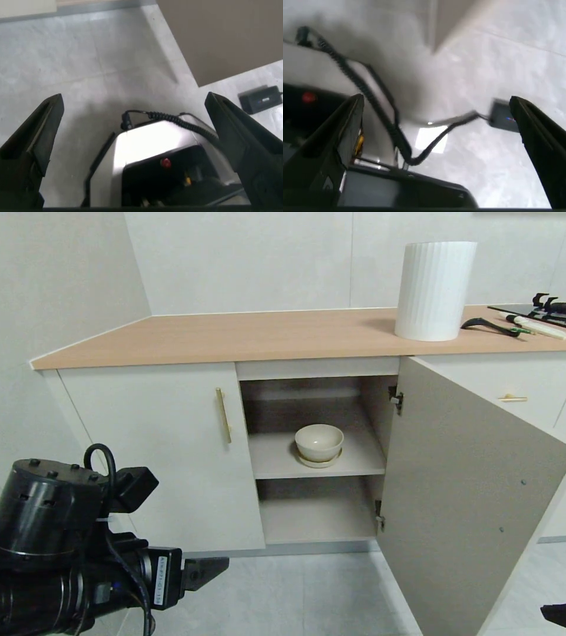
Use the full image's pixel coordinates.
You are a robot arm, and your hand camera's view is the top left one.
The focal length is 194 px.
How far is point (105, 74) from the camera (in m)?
0.794
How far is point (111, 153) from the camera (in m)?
0.521
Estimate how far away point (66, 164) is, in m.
0.723
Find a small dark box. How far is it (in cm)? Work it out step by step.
Location: (261, 97)
Endpoints: (241, 105), (280, 92)
Span in the image = √((280 - 241)² + (105 - 92)²) = 41 px
True span ≈ 19.9 cm
Distance = focal length · true span / span in the image = 194 · 19.9 / 41 = 94.2 cm
